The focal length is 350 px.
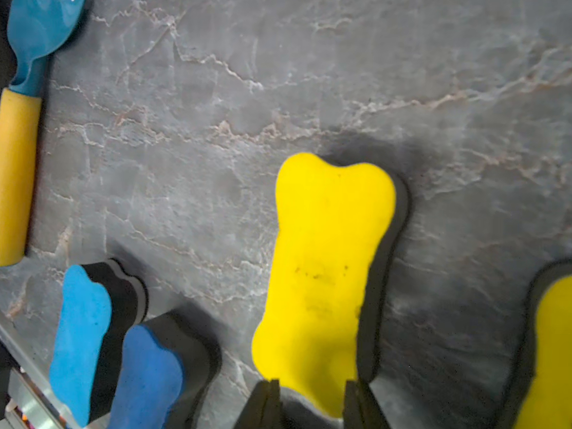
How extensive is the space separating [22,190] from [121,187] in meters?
0.083

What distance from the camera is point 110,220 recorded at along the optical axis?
0.617ft

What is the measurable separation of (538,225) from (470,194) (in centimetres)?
1.8

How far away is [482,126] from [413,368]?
0.237 ft

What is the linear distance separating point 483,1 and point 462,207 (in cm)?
5.4

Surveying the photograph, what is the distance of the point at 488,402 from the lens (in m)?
0.098

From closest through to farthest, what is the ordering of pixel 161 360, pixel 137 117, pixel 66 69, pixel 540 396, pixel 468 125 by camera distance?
pixel 540 396
pixel 468 125
pixel 161 360
pixel 137 117
pixel 66 69

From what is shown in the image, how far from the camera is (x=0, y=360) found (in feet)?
0.854

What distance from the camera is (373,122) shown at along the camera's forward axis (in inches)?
4.36

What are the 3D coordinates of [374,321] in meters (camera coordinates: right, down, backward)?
(0.027, 0.030, -0.103)

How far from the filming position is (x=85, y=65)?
191 mm

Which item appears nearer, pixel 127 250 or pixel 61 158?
pixel 127 250

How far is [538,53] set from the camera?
0.284 feet

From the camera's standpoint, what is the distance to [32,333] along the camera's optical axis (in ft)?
0.791

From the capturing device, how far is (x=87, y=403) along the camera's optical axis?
0.562 feet

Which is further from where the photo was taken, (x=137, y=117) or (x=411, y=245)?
(x=137, y=117)

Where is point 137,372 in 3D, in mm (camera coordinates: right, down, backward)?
(-60, 60, -148)

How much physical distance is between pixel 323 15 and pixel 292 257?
78mm

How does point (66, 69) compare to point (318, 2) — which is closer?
point (318, 2)

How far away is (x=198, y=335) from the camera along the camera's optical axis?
157mm

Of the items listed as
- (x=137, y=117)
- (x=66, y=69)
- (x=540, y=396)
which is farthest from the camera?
(x=66, y=69)

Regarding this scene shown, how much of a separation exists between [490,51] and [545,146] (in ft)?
0.094

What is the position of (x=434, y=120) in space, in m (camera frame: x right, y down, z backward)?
(0.045, -0.026, -0.101)
